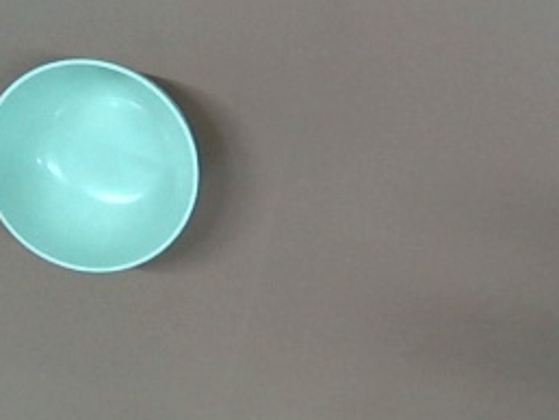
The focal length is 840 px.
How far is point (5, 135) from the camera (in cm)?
52.7
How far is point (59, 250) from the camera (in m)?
0.543
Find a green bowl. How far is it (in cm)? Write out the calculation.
Position in the image: (87, 152)
Endpoints: (89, 61), (89, 271)
Size in pixels = 271 - 61 = 210 px
Physical size ~ 13.5 cm
Distance = focal length * physical size / size in pixels = 840 * 13.5 / 210 = 54.0 cm
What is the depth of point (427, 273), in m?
0.578
